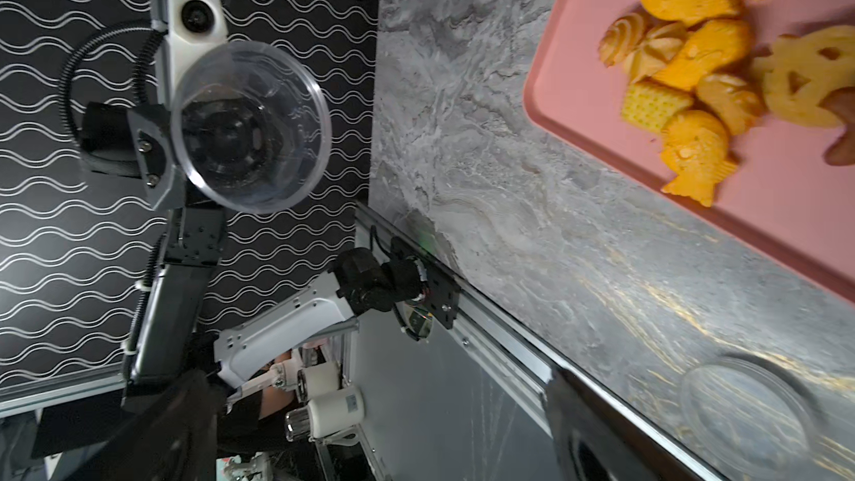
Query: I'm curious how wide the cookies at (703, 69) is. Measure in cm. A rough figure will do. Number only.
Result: 3
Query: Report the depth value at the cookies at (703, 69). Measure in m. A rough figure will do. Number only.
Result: 0.23
